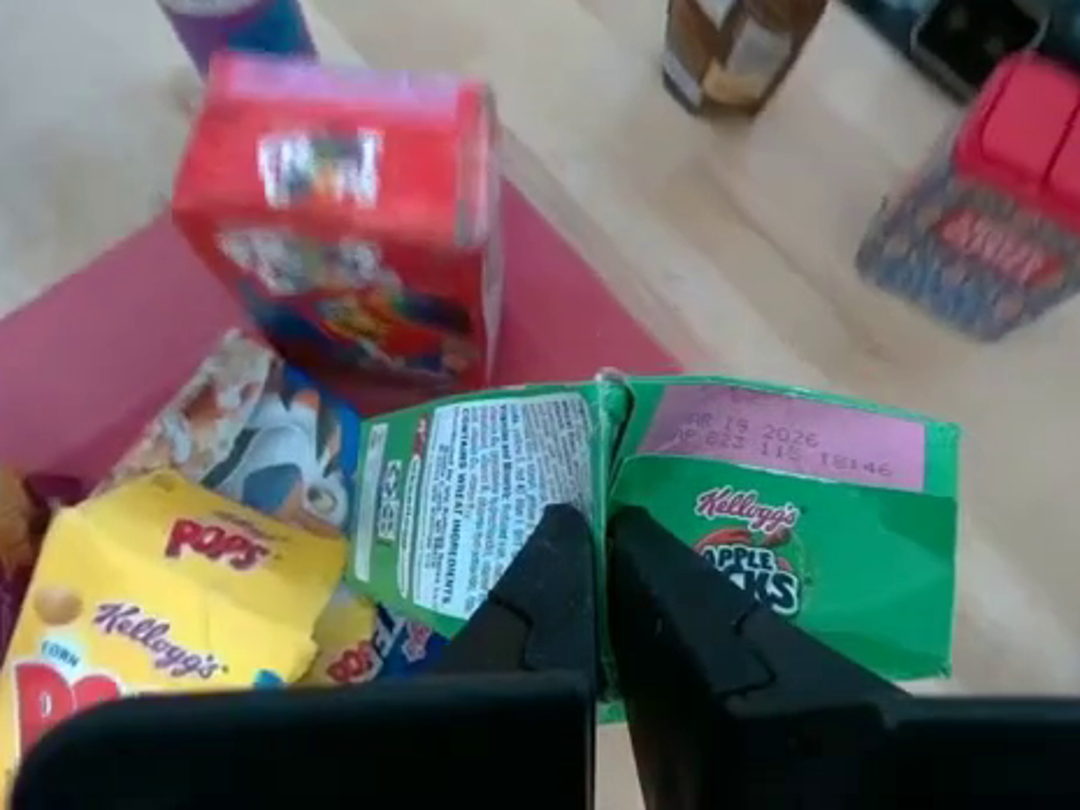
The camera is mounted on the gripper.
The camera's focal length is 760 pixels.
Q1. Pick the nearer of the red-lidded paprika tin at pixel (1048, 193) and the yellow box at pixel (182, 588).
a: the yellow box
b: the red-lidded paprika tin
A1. a

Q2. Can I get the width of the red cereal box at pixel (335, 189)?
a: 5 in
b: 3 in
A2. b

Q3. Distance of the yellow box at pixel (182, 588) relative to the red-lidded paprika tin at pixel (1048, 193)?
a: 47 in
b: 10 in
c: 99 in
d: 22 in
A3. b

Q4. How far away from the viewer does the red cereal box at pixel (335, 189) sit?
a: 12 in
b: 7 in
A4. b

